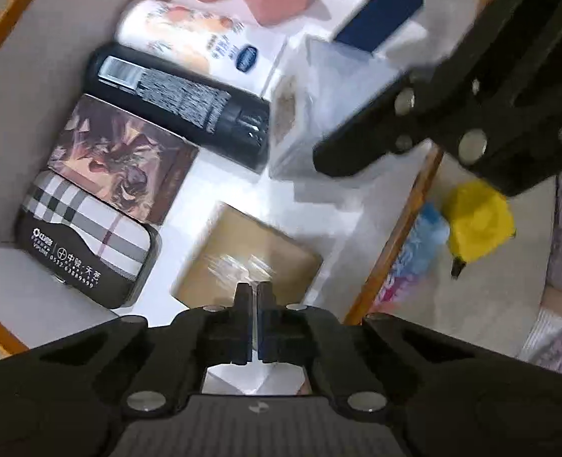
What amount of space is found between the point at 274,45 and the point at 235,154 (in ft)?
0.283

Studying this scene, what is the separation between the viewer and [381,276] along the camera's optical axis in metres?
0.124

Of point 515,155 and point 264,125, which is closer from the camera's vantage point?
point 515,155

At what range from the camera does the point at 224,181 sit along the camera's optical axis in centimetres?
23.6

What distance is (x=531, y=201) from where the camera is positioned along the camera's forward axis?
0.239m

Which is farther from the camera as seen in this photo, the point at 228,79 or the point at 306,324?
the point at 228,79

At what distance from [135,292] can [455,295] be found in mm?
216

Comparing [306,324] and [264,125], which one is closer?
[306,324]

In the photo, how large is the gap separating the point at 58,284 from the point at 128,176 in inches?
3.62

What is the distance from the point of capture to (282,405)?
6.2cm

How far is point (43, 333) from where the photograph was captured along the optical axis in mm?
161

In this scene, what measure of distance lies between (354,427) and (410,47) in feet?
0.838

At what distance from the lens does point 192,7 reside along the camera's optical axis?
0.243 meters

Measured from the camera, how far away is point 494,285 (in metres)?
0.238

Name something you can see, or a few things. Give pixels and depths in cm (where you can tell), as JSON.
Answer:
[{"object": "blue packet", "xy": [423, 243], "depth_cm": 22.8}, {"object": "brown block", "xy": [247, 259]}]

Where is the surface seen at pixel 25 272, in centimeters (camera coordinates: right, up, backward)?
(-16.7, -3.3, -20.5)

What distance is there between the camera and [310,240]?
23.5cm

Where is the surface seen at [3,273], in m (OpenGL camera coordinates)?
(-0.169, -0.031, -0.184)
